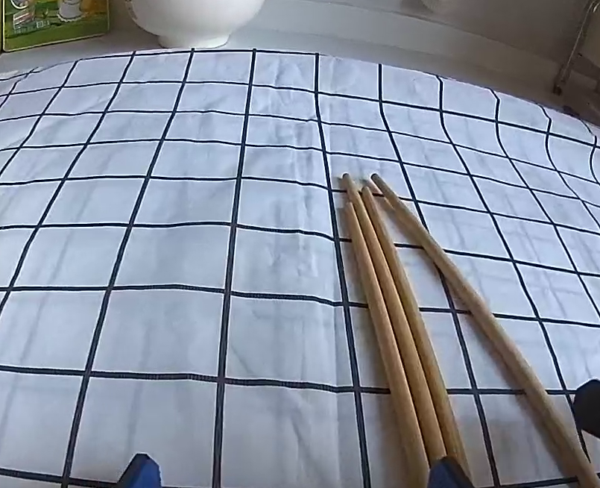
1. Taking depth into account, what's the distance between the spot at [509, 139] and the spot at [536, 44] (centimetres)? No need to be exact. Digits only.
27
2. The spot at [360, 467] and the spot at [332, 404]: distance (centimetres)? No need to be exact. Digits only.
2
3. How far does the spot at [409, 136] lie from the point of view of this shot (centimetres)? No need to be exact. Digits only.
30
